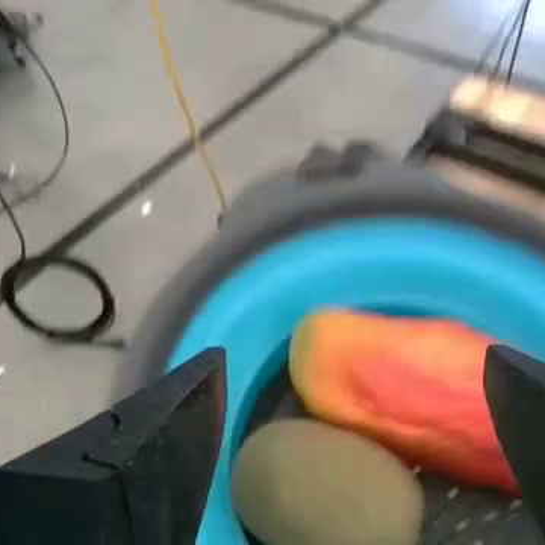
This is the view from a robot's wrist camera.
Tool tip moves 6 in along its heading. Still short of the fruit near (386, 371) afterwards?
No.
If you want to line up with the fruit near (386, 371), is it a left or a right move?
Right.
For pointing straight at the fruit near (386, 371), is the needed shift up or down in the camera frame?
Down.
